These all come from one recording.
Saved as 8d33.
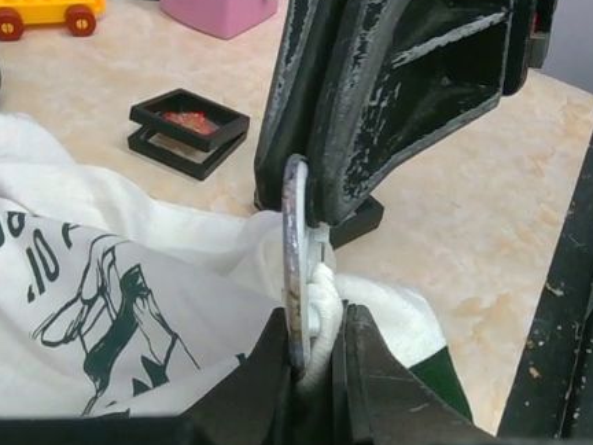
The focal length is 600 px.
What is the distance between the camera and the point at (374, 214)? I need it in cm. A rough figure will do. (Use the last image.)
44 centimetres
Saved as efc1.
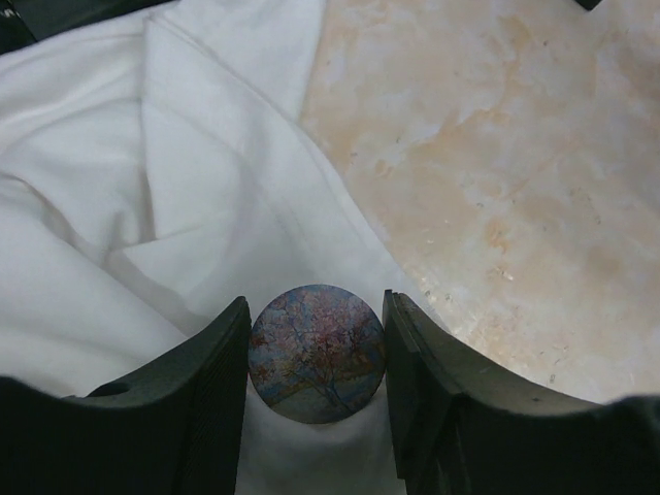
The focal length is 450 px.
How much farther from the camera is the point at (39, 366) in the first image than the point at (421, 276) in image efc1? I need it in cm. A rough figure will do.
13 centimetres
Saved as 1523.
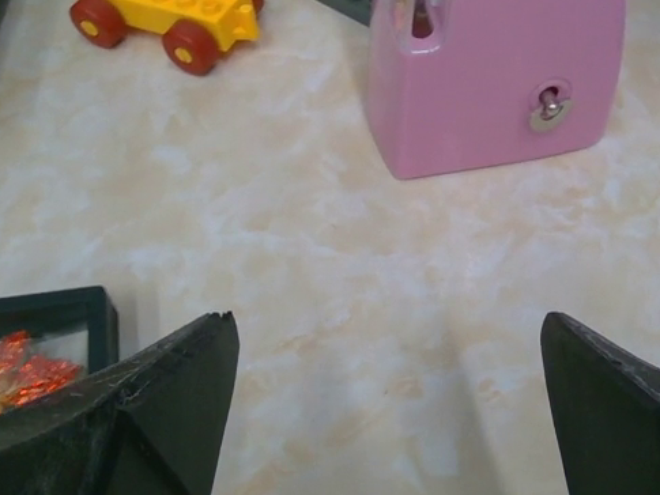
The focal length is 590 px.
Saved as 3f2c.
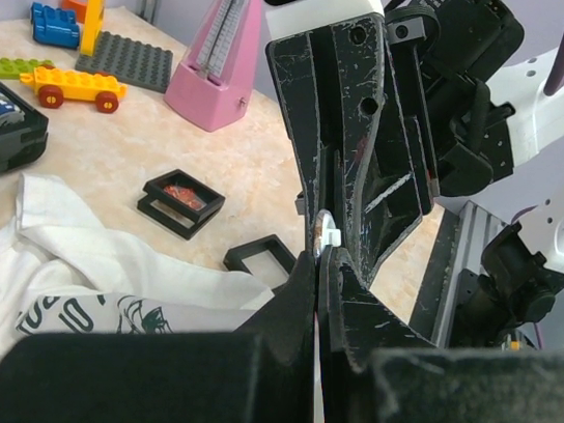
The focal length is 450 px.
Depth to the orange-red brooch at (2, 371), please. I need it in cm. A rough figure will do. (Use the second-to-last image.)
22 centimetres
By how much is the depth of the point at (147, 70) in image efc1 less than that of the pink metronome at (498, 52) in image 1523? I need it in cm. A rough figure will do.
5 centimetres
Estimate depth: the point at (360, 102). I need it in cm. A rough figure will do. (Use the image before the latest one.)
30 centimetres
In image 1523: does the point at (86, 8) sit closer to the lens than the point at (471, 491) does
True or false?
False
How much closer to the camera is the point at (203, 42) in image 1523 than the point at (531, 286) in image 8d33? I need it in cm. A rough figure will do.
11 centimetres
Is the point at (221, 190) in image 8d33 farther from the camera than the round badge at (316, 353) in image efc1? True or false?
True
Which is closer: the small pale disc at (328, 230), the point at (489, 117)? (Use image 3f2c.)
The small pale disc at (328, 230)
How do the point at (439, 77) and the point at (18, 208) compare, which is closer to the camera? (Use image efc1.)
The point at (18, 208)
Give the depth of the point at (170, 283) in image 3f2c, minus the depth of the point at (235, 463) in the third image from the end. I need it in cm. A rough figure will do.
34 centimetres
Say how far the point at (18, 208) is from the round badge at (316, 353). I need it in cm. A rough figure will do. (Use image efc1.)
11 centimetres
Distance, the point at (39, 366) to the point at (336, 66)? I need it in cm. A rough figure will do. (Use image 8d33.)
26 centimetres
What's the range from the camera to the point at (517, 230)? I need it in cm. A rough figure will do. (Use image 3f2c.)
47 centimetres
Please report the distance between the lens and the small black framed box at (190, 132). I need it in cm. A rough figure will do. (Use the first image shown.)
44 centimetres
